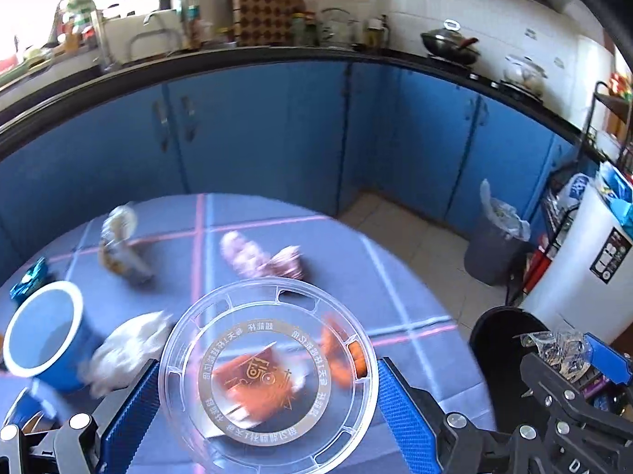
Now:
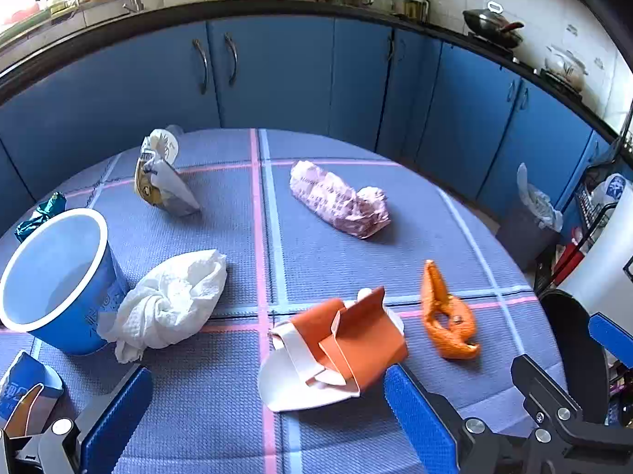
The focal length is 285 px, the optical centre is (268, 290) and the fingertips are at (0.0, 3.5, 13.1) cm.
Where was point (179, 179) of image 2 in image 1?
[135, 253]
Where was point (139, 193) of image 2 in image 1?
[106, 265]
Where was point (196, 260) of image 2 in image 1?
[147, 321]
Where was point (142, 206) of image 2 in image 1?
[110, 274]
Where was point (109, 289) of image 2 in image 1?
[86, 344]
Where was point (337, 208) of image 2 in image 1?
[254, 272]
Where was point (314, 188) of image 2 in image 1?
[238, 255]
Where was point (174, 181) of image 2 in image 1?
[130, 257]
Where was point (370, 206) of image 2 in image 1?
[283, 267]
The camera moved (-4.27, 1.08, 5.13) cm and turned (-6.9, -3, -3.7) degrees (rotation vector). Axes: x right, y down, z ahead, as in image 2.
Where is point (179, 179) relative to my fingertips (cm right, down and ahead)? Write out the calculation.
Match in image 1: (135, 253)
Lens distortion: too large to triangulate
Depth: about 18.1 cm
Right of the camera: about -6.2 cm
Down from the camera: about -7.7 cm
Offset = (right, down, depth) - fingertips = (-6.2, -7.7, 18.1) - (0.0, 3.5, 13.1) = (-6.2, -11.2, 5.0) cm
Between the fingers? no
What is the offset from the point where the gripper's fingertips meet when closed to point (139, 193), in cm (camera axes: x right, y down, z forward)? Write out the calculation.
Match in image 1: (106, 265)
Lens distortion: too large to triangulate
Depth: about 18.5 cm
Right of the camera: about -9.5 cm
Down from the camera: about -7.1 cm
Offset = (right, down, depth) - fingertips = (-9.5, -7.1, 18.5) - (0.0, 3.5, 13.1) = (-9.5, -10.6, 5.4) cm
Between the fingers? no
